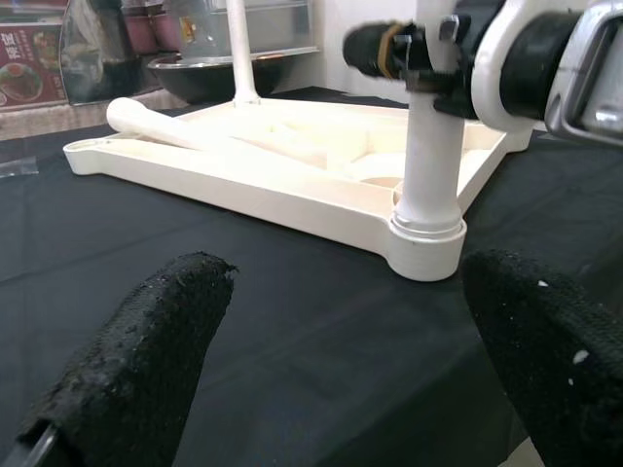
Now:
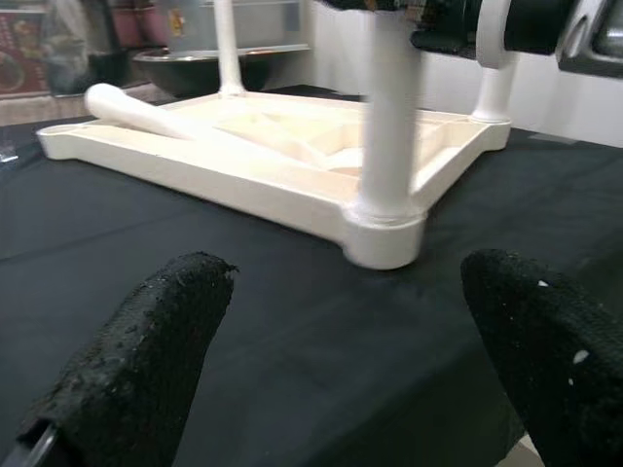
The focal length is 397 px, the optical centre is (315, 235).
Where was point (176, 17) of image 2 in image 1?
[188, 24]
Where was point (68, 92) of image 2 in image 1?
[85, 100]
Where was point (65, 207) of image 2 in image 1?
[85, 219]
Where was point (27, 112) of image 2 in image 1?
[47, 121]
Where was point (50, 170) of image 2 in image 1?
[70, 182]
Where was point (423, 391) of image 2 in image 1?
[425, 401]
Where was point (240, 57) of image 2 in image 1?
[253, 64]
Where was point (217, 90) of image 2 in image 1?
[232, 98]
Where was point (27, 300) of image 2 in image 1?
[53, 312]
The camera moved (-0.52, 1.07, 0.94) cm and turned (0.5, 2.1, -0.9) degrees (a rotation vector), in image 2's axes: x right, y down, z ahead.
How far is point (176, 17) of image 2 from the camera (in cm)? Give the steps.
In image 1: (188, 24)
Lens distortion: small
Corrected for the turn = (188, 24) rotated by (-0.5, -2.1, 0.9) degrees = (176, 24)
Disparity in y = 24 - 17 = 7 px, too small to triangulate
Depth ≈ 88.2 cm
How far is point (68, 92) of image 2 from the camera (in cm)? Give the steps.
In image 1: (85, 100)
Lens distortion: small
Corrected for the turn = (85, 100) rotated by (-0.5, -2.1, 0.9) degrees = (68, 97)
Disparity in y = 97 - 92 = 5 px, too small to triangulate
Depth ≈ 98.8 cm
